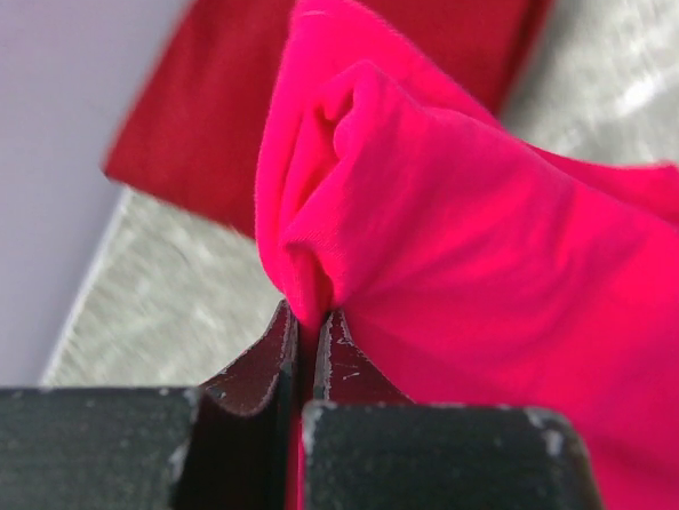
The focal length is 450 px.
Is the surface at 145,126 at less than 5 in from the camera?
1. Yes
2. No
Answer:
2.
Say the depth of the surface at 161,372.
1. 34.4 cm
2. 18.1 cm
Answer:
1.
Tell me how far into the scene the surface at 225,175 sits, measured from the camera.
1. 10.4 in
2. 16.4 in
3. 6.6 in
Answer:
1.
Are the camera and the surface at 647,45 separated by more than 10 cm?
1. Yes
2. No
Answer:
1.
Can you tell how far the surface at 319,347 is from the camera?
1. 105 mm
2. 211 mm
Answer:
1.
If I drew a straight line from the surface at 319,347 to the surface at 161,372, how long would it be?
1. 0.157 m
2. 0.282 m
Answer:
2.
